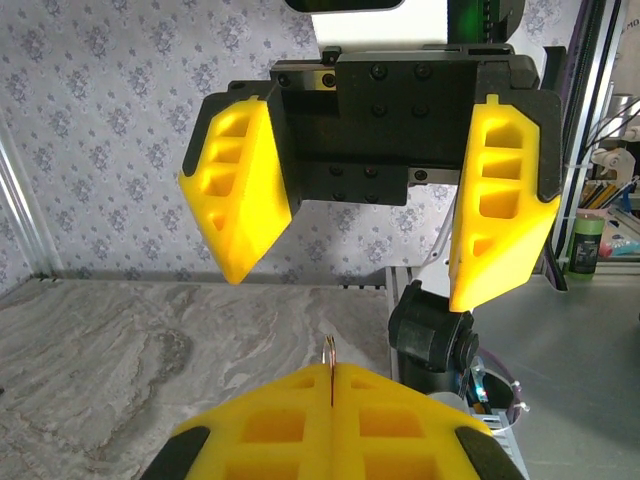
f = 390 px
Please estimate how far the spot at pixel x=99, y=399 lies from the spot at pixel x=544, y=360. [inches]
Answer:
23.1
Along the viewing direction, how far away is the spot at pixel x=545, y=262 in inches?
Answer:
27.6
Tell me which of the spot at pixel x=146, y=359 and the spot at pixel x=505, y=157 is more distant from the lens.
Answer:
spot at pixel x=146, y=359
Measured from the camera, is the spot at pixel x=217, y=59 farther than the spot at pixel x=99, y=399? Return a boolean.
Answer:
True
How far back is the spot at pixel x=544, y=360 relative to the spot at pixel x=205, y=452, as seen by the camera in inches?
Answer:
18.3
How far does the spot at pixel x=205, y=452 sit from the spot at pixel x=217, y=59 in inches?
Answer:
27.3
distance the spot at pixel x=146, y=359 and the spot at pixel x=545, y=262
[inches]
Answer:
26.8
